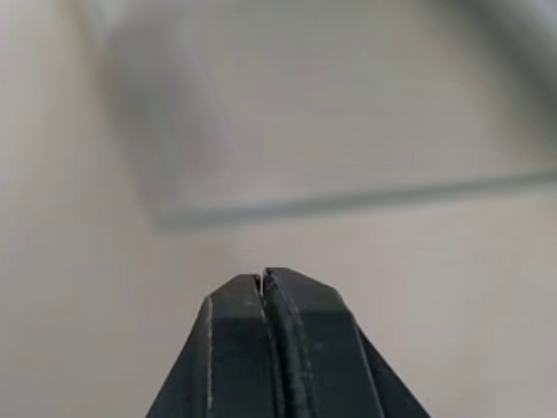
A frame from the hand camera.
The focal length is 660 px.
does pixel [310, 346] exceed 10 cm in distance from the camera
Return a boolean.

False

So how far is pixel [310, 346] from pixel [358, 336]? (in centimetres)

0.6 cm

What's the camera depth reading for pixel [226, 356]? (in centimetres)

6.9 cm

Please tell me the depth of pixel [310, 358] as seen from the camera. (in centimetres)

6.8 cm

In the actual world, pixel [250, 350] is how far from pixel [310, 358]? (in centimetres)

0.7 cm

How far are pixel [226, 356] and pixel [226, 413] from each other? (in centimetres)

0.8 cm

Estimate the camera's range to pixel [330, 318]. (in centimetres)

7.4 cm

